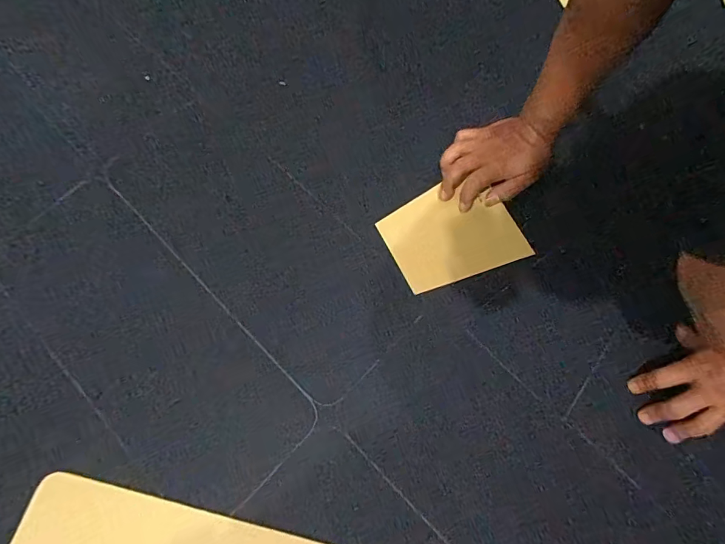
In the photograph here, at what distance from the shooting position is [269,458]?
1.604 ft

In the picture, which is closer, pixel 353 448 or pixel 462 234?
pixel 353 448

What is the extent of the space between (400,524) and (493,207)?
1.263 ft

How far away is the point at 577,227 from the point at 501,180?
0.368ft

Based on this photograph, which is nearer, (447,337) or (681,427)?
(681,427)

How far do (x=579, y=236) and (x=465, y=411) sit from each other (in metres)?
0.259

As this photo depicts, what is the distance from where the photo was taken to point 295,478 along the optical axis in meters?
0.473

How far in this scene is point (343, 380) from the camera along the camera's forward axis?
53.7 centimetres

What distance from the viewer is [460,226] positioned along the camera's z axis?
553mm

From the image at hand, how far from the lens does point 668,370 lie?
0.432m

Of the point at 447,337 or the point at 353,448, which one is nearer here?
the point at 353,448

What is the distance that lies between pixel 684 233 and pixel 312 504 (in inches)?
20.45

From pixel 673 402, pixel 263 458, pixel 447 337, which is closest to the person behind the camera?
pixel 673 402

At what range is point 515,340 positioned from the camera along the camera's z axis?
1.762 ft

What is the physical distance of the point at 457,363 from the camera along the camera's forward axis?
1.775ft

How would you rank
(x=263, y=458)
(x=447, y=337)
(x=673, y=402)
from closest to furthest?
(x=673, y=402) → (x=263, y=458) → (x=447, y=337)

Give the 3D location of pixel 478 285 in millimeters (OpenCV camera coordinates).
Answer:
(155, 18, 569)

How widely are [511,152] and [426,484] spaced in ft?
1.343

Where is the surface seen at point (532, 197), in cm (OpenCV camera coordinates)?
(22.3, -9.7, 55.5)

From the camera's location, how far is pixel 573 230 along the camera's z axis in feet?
1.744

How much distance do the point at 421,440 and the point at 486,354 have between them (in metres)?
0.131

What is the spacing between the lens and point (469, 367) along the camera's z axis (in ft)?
1.770

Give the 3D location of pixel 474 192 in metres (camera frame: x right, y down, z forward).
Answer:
(0.144, -0.102, 0.548)
